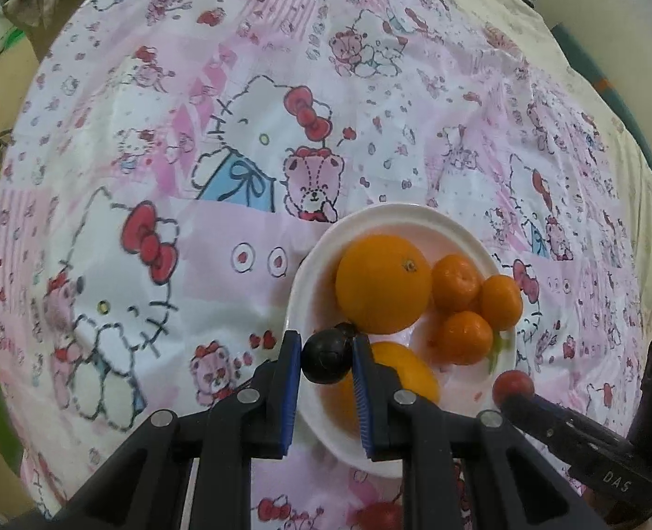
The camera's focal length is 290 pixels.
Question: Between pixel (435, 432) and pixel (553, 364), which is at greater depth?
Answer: I'd go with pixel (553, 364).

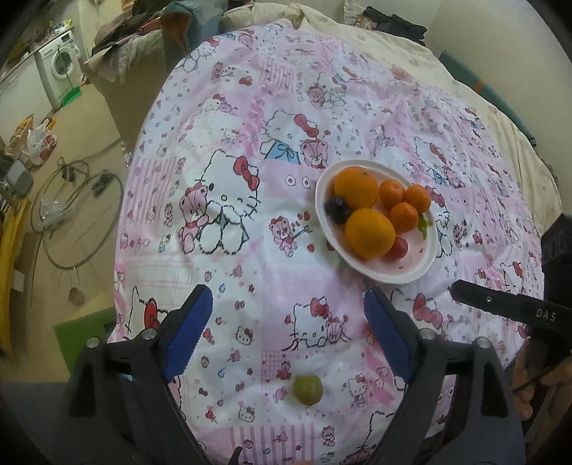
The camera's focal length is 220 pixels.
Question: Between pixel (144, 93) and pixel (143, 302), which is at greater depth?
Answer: I'd go with pixel (144, 93).

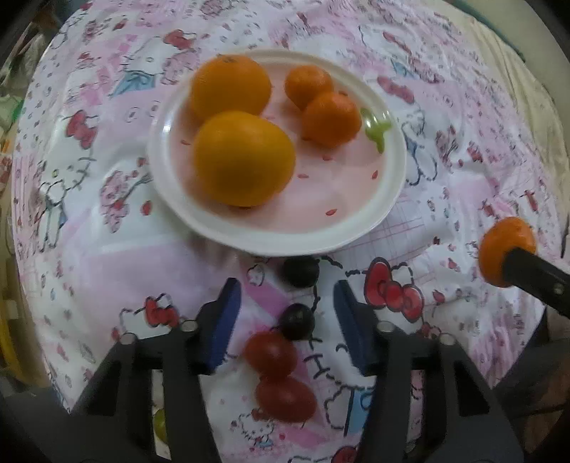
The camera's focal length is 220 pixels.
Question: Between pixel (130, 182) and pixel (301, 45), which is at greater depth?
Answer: I'd go with pixel (301, 45).

